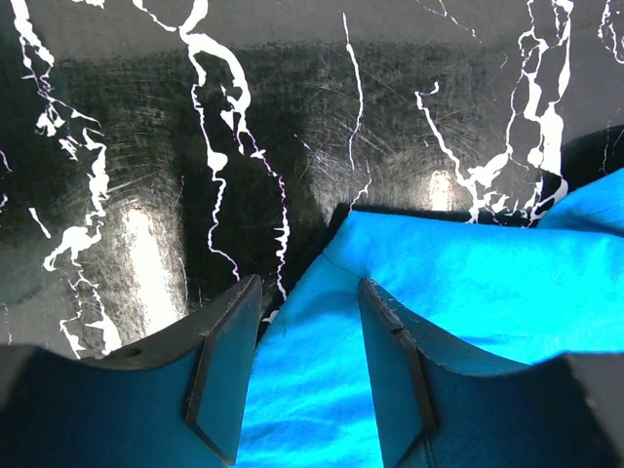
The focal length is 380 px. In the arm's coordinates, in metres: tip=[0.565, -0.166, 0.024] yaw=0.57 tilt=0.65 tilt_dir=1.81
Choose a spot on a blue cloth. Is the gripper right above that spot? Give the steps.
Blue cloth: pixel (527, 294)
Spot straight below the gripper: (308, 286)
Error right in the image: about 0.093 m
Error up in the image: about -0.006 m
Image right, in the arm's axes = (cos(yaw), sin(yaw)) = (cos(0.57), sin(0.57)) = (0.842, 0.540)
Image up, in the arm's axes = (-sin(yaw), cos(yaw)) = (-0.540, 0.842)
Move = error right * image right + error up * image up = 0.093 * (0.842, 0.540) + (-0.006) * (-0.540, 0.842) = (0.082, 0.045) m
Goal = tip + move = (0.565, -0.166) + (0.082, 0.045) = (0.647, -0.121) m
Length of the move = sqrt(0.082^2 + 0.045^2) = 0.094 m
Lined up (within 0.02 m)? 0.094 >= 0.02, so no
